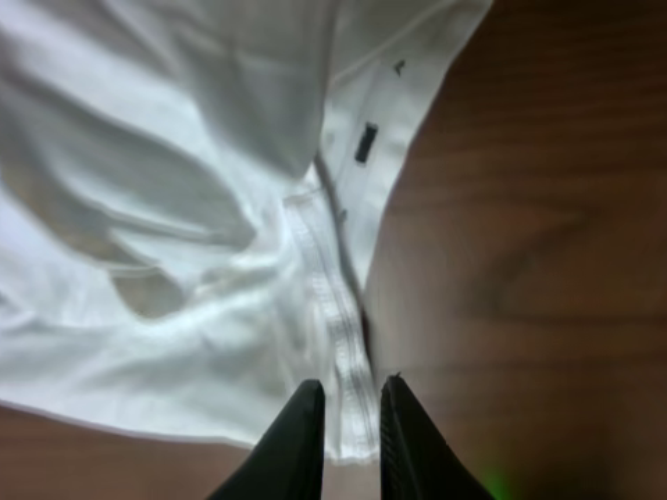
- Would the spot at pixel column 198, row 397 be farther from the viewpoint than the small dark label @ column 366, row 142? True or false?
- true
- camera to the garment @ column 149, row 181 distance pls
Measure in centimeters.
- 16.5 centimeters
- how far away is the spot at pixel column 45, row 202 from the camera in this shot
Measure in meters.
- 0.167 meters
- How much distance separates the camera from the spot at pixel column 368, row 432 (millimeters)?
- 204 millimeters
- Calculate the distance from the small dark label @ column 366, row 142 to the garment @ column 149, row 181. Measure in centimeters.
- 7.9 centimeters
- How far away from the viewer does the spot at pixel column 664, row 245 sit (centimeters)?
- 17.7 centimeters
